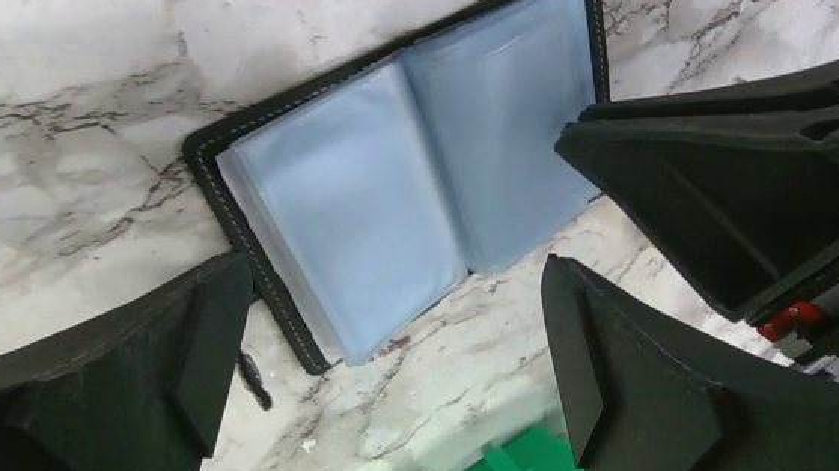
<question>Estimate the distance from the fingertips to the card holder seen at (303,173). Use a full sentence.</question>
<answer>The card holder seen at (303,173) sits 52 millimetres from the gripper's fingertips.</answer>
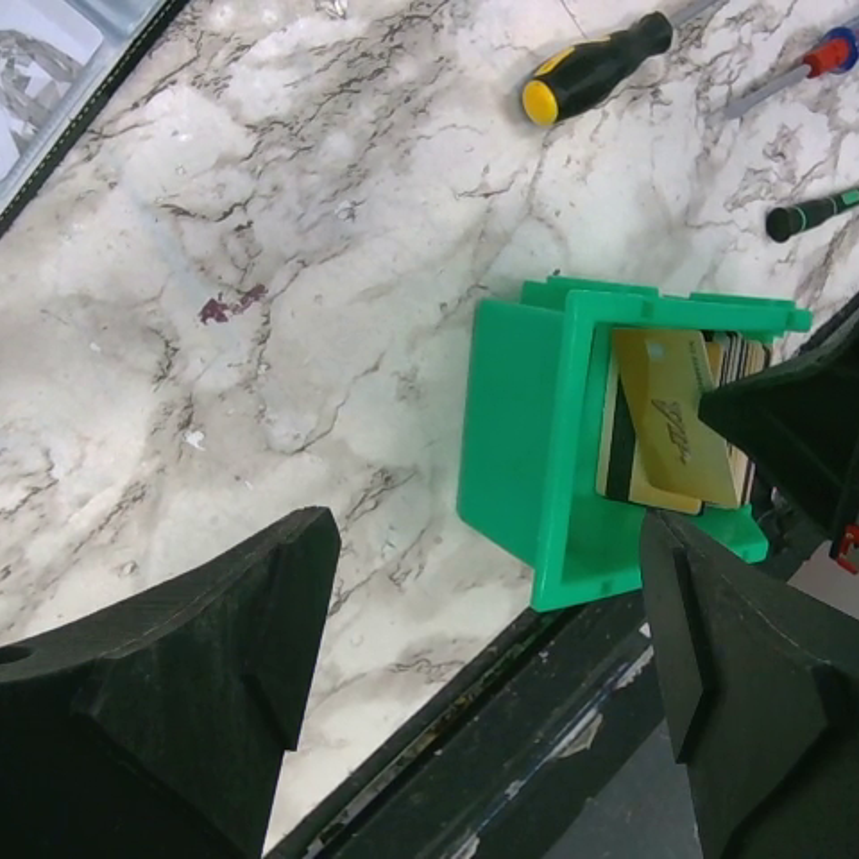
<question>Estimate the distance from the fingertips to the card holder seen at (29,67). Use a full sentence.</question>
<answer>The card holder seen at (29,67) sits 186 millimetres from the gripper's fingertips.</answer>
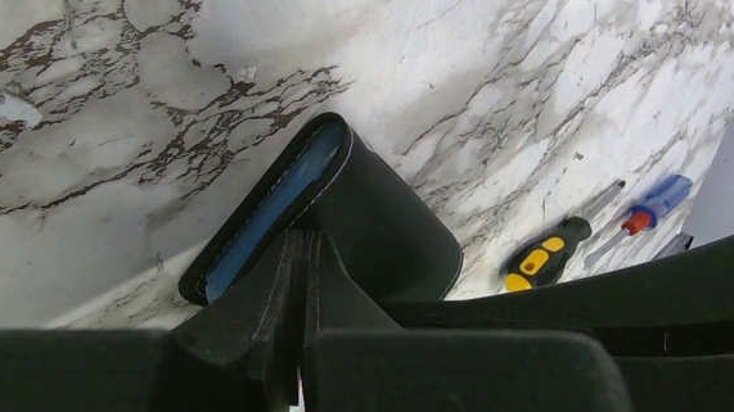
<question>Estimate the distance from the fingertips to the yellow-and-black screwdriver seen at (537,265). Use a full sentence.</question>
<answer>The yellow-and-black screwdriver seen at (537,265) sits 205 millimetres from the gripper's fingertips.</answer>
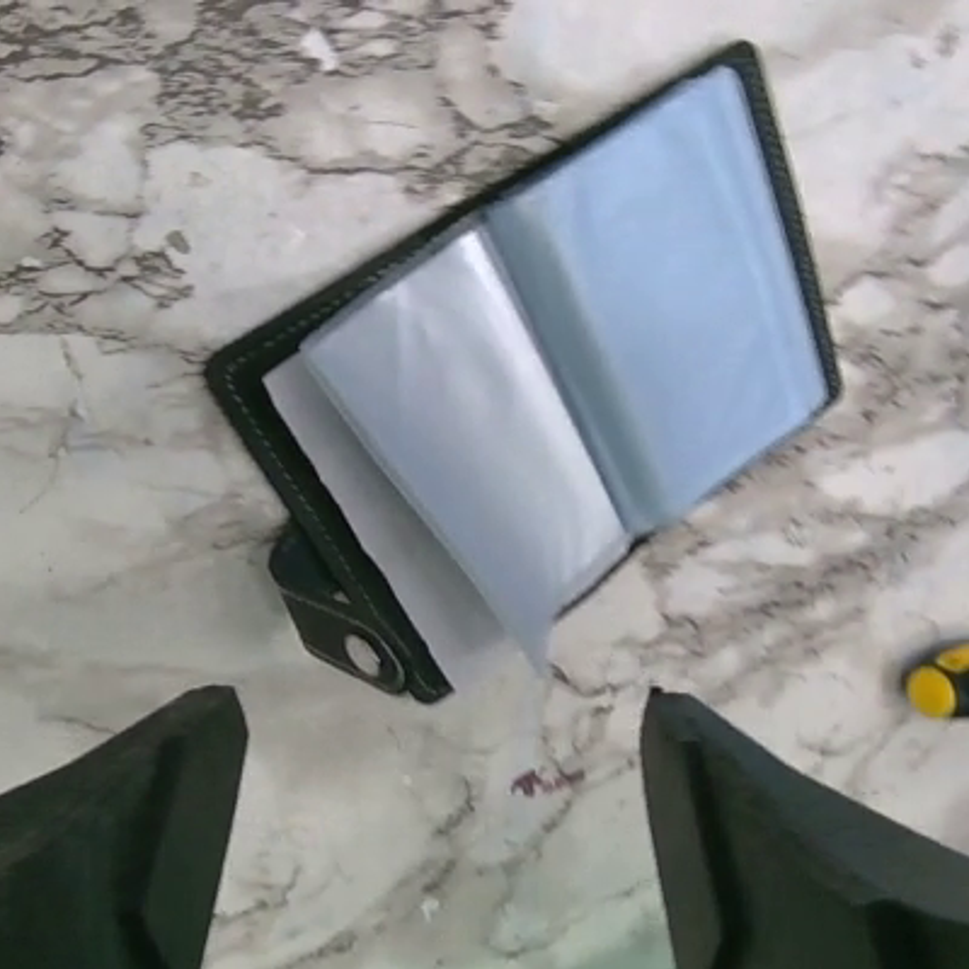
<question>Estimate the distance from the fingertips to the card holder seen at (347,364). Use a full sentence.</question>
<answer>The card holder seen at (347,364) sits 93 millimetres from the gripper's fingertips.</answer>
